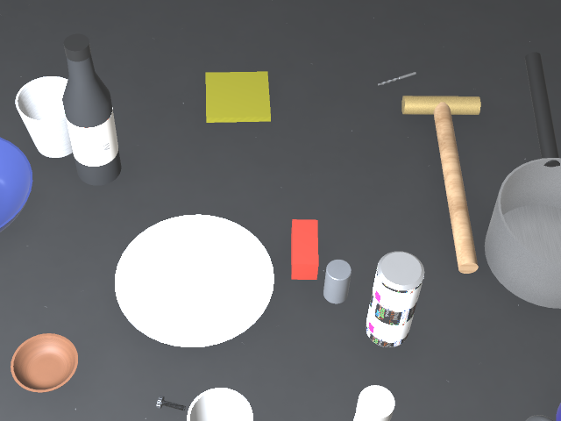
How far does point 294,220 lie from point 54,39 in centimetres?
51.8

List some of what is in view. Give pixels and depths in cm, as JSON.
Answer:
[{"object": "tile", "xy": [237, 96], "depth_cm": 139.1}, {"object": "block", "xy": [304, 249], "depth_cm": 119.8}]

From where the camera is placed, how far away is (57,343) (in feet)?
3.704

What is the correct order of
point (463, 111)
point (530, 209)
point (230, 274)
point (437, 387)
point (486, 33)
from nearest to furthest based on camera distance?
point (437, 387)
point (230, 274)
point (530, 209)
point (463, 111)
point (486, 33)

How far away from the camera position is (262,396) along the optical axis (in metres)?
1.111

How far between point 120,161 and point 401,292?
46.1 cm

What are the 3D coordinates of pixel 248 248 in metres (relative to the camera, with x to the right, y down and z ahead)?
(-0.041, 0.049, 1.217)

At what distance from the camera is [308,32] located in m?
1.495

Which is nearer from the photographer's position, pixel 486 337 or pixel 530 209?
pixel 486 337

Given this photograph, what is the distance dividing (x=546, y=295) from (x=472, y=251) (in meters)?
0.107

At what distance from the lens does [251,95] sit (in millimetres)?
1394

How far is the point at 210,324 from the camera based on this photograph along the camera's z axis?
116.0 centimetres

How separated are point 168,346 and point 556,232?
1.740ft

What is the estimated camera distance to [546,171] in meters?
1.241

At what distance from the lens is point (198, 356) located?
1.140 m

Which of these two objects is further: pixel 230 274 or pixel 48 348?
pixel 230 274

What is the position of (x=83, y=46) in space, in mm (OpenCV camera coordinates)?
(-232, -192, 1125)

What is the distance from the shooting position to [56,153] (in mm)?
1311
